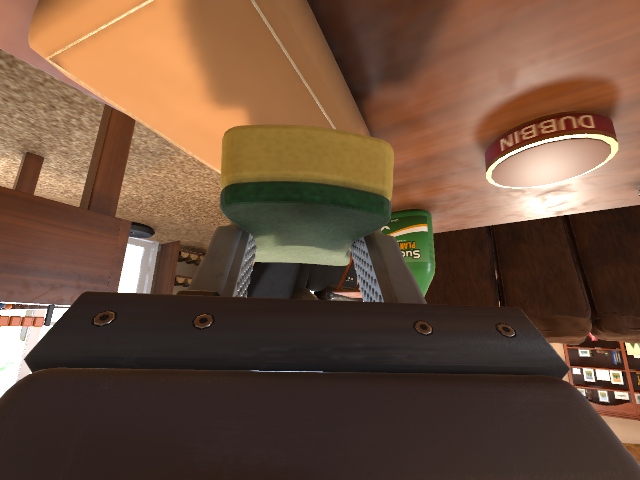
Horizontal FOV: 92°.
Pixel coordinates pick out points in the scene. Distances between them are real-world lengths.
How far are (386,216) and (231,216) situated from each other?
0.06 metres

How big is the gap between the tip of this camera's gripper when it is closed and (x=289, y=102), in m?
0.07

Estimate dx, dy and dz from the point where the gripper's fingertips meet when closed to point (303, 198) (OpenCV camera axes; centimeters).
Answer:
(0.2, -0.3, -5.8)

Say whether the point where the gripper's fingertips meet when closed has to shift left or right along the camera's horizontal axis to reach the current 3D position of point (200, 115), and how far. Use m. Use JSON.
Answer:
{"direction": "left", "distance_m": 0.064}

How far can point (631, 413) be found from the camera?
5.06 metres

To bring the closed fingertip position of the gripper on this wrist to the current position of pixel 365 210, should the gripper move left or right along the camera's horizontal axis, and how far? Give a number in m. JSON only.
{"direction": "right", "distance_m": 0.023}

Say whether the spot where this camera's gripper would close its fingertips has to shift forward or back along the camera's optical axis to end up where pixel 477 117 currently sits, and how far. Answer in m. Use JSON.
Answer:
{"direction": "forward", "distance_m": 0.073}

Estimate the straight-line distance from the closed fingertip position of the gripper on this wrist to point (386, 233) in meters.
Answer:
0.28

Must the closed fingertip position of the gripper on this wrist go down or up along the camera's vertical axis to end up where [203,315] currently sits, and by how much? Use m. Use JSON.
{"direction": "down", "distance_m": 0.028}

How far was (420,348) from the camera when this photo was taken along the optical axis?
2.68 inches

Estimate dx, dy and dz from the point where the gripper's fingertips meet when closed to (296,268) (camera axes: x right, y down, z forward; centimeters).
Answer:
(-23.2, 30.1, 300.2)

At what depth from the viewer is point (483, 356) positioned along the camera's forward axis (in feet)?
0.22

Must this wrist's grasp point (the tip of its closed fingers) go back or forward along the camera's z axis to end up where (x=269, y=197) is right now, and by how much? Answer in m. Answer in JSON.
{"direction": "back", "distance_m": 0.059}

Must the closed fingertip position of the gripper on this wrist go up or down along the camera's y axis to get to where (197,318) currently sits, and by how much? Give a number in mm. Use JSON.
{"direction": "down", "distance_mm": 28}

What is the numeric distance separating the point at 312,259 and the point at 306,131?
8.7 cm

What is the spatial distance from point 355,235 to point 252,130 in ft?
0.19

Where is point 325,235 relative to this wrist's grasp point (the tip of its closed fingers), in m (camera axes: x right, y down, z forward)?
(0.010, 0.009, -0.026)

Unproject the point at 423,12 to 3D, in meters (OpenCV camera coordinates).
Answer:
(0.053, -0.116, 0.159)

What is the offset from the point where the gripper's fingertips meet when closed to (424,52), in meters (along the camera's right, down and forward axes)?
(0.069, -0.099, 0.018)

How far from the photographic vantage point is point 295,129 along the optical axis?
0.371 feet
